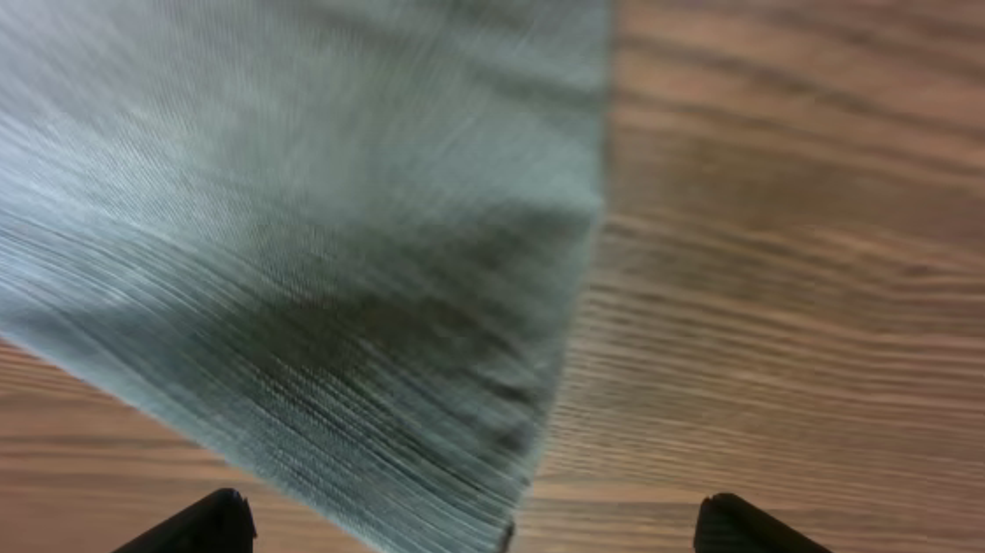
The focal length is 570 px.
To be in line with the denim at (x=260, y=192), the fingertips should slide 4.9 centimeters to the left.
For the jaws to point directly at the denim, the camera frame direction is up.
